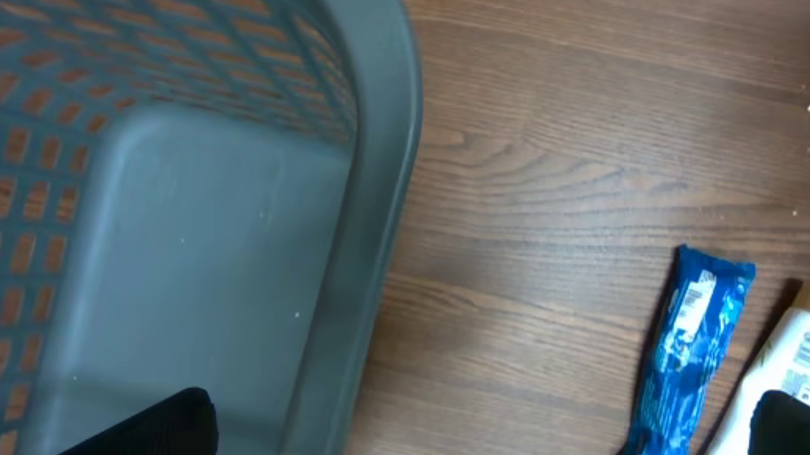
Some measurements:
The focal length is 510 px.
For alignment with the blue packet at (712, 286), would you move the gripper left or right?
right
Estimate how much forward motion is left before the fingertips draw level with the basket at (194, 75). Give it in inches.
Around 10.0 in forward.
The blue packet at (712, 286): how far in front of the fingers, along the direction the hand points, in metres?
Around 0.259 m forward.
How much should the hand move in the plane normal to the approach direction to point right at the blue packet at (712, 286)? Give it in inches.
You'd move 7.0 in right and 5.1 in down.
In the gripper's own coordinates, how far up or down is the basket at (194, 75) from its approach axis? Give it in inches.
It's 1.0 in up in the gripper's frame.
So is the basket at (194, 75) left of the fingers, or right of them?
Pretty sure it's left.
